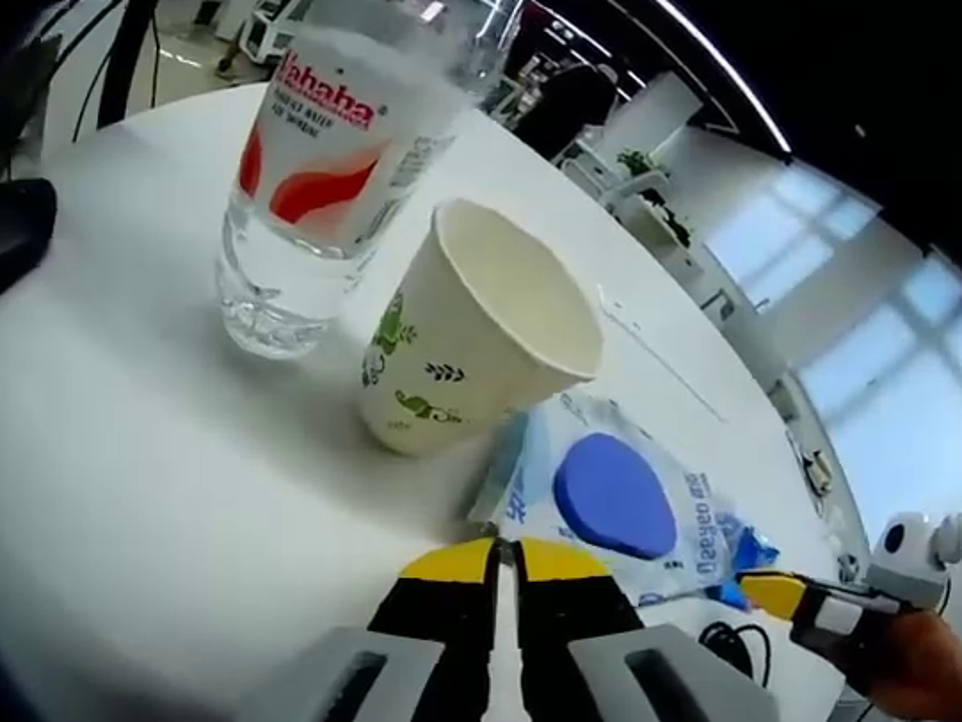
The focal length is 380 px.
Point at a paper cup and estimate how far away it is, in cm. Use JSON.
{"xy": [489, 329], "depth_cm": 9.1}
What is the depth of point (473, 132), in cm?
54.6
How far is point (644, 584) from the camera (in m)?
0.18
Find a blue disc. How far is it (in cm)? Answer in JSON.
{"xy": [609, 493], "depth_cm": 19.4}
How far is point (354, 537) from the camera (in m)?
0.11
